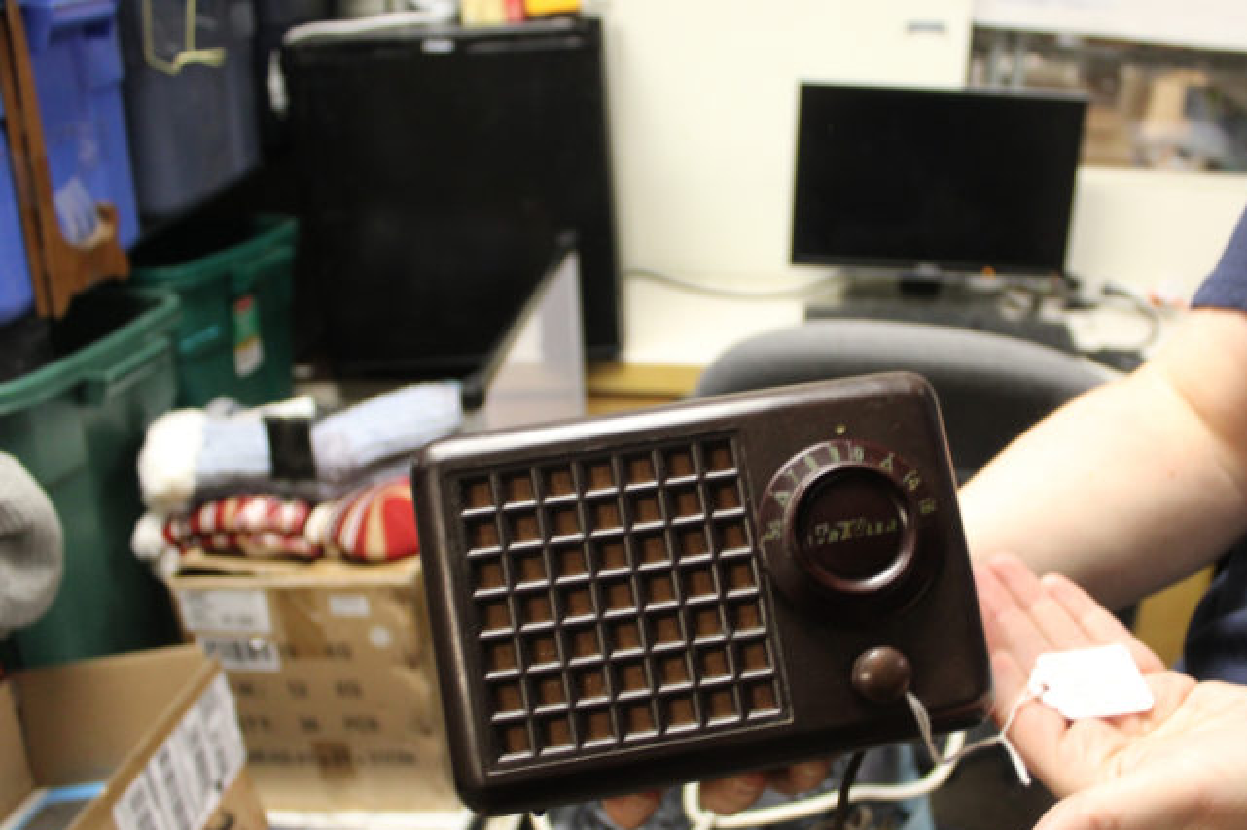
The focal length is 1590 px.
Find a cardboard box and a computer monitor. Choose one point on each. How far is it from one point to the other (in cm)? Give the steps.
Cardboard box: pixel (325, 677), depth ~ 196.6 cm
Computer monitor: pixel (936, 177), depth ~ 276.3 cm
Difference in the image plane ~ 115.5 cm
Depth difference = 276.3 - 196.6 = 79.7 cm
Distance = sqrt(difference in the image plane**2 + depth difference**2) = sqrt(115.5**2 + 79.7**2) = 140.3 cm
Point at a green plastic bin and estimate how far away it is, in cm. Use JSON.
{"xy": [228, 306], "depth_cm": 236.8}
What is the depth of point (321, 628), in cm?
193.4
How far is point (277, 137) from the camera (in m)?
2.59
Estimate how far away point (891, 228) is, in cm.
280.2
